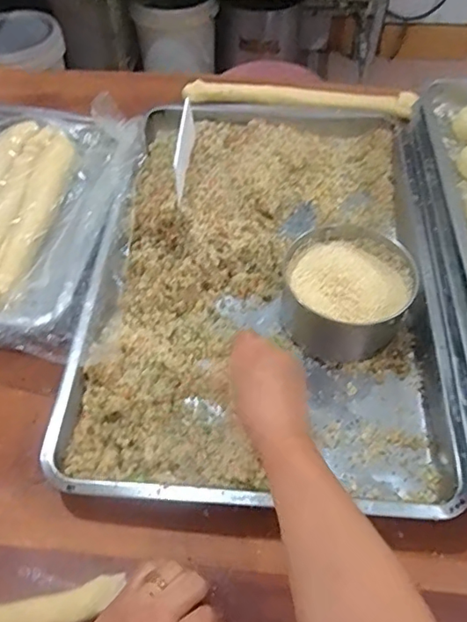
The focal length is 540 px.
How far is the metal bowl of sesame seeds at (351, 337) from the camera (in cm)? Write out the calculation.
Edge pixels: (350, 224), (350, 363)
Actual span ~ 15.7 cm
Apparent span = 363 - 224 = 139 px
Distance from the camera = focal length * actual span / apparent span = 540 * 15.7 / 139 = 61.0 cm
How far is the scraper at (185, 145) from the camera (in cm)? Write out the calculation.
Edge pixels: (191, 104), (175, 197)
Actual span ~ 12.3 cm
Apparent span = sqrt((191 - 175)**2 + (197 - 104)**2) = 94 px
Distance from the camera = focal length * actual span / apparent span = 540 * 12.3 / 94 = 70.7 cm
